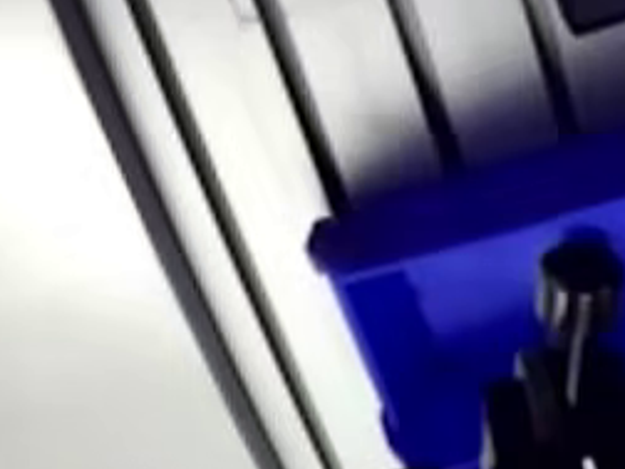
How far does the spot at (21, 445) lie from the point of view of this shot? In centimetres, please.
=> Approximately 46.3 centimetres.
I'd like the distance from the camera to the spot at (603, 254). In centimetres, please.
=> Approximately 16.4 centimetres.
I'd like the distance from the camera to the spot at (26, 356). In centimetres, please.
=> Approximately 43.9 centimetres.
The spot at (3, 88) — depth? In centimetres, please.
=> Approximately 38.4 centimetres.
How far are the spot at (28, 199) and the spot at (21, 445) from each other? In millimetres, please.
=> Approximately 137 millimetres.
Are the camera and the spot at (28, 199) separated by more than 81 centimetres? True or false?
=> False.
